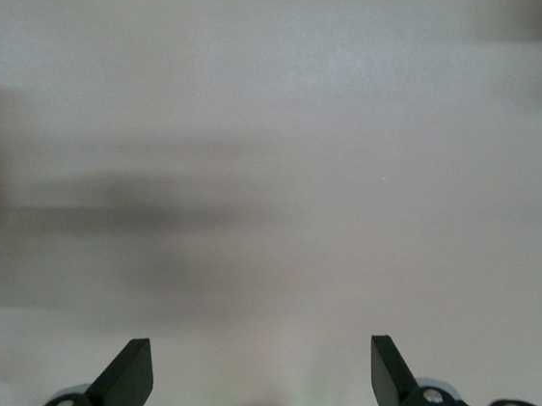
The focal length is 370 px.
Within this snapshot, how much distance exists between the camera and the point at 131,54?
519 millimetres

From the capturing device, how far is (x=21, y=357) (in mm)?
662

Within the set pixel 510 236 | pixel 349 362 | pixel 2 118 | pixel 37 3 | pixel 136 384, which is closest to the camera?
pixel 136 384

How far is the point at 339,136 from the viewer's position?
54.7 centimetres

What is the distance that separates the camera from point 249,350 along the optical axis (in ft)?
2.15

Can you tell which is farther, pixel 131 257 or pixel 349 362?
pixel 349 362

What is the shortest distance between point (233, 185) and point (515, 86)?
0.44 m

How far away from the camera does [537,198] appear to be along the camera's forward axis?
568 millimetres

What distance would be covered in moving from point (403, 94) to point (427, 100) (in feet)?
0.12

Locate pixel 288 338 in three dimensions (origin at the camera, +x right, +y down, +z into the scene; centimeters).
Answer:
(3.1, 23.8, 64.7)

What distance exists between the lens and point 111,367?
12.5 cm

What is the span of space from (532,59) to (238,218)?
0.48 m

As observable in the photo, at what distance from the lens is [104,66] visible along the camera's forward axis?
20.63 inches

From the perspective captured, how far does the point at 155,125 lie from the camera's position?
21.51 inches

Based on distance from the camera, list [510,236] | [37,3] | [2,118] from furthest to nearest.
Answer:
[510,236], [2,118], [37,3]

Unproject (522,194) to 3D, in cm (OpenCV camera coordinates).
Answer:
(39.6, -1.4, 56.7)

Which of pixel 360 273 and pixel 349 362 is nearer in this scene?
pixel 360 273

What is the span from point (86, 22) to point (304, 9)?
0.29 m

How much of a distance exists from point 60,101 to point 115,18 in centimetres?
14.0

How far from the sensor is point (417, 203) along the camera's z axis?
22.58 inches

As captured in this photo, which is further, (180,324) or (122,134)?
(180,324)

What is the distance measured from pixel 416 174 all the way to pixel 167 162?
0.38 m

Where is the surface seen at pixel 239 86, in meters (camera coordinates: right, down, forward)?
(-0.044, -0.164, 0.529)
